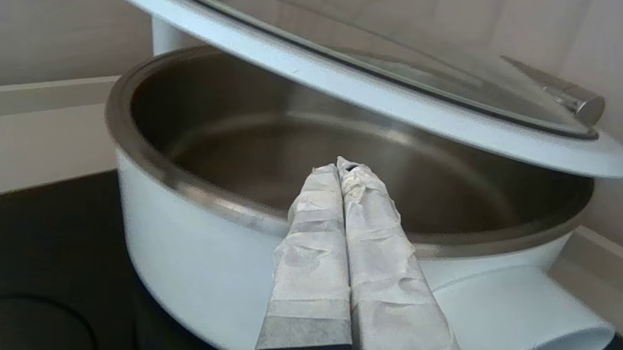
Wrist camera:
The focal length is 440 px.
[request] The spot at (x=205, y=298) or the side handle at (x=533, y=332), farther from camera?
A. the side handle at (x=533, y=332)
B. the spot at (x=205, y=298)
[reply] B
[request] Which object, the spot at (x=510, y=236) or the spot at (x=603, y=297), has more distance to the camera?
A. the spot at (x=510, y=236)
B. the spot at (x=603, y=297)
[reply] B
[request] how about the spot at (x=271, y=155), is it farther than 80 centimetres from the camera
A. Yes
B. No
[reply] B
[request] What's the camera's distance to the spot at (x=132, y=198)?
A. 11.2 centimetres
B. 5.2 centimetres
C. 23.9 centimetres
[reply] C
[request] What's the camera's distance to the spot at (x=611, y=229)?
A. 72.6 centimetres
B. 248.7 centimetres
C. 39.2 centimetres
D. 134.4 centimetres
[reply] C
